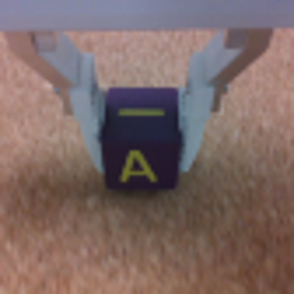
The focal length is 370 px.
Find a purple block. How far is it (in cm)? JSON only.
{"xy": [141, 134], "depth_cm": 16.1}
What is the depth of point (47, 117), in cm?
22.1
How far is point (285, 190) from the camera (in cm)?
18.1
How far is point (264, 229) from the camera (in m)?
0.167
